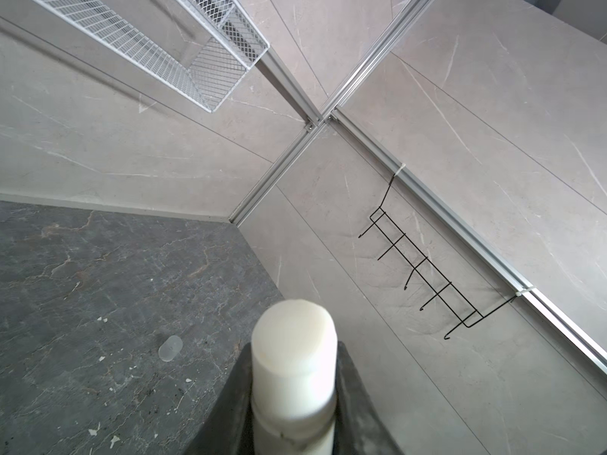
Work out whether the spot at pixel x=476, y=196 or the spot at pixel x=332, y=302 is the more distant one.
The spot at pixel x=332, y=302.
Work out whether the spot at pixel x=342, y=185 or the spot at pixel x=44, y=93 is the more distant one.
The spot at pixel x=342, y=185.
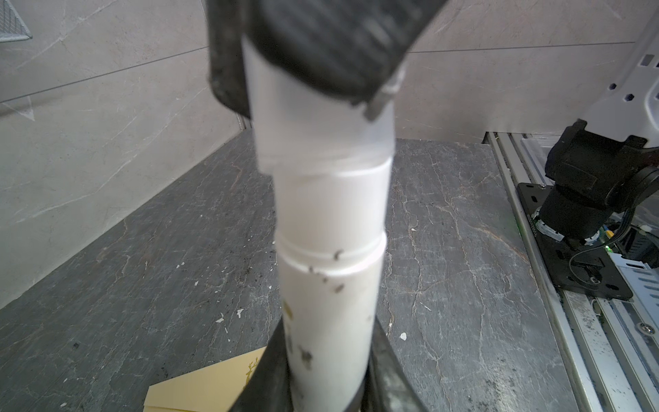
Work out whether the spot at pixel x=335, y=188 or the spot at pixel x=189, y=313 is the more distant one.
The spot at pixel x=189, y=313.
Work out whether the spot at pixel x=569, y=163 or the spot at pixel x=431, y=132 is the more distant one.
The spot at pixel x=431, y=132.
